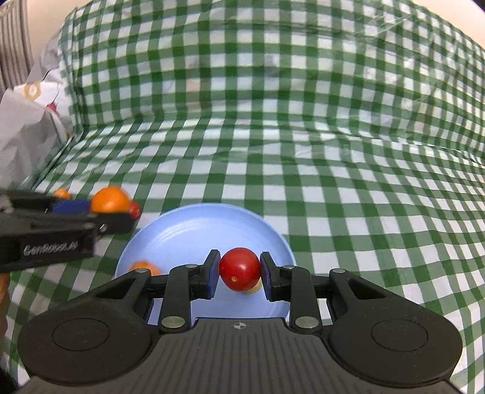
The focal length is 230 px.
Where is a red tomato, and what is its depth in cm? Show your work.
Position in the image: (239, 268)
Edge pixels: (240, 247), (240, 291)
Size in pixels = 291 − 247 = 44 px
Real size ≈ 2.7 cm
Depth = focal length × real size / size in pixels = 230 × 2.7 / 44 = 14.1 cm
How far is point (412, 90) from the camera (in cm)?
41.4
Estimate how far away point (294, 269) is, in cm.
9.7
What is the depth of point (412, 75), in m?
0.394
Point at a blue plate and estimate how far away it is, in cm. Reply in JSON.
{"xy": [185, 233], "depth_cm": 28.7}
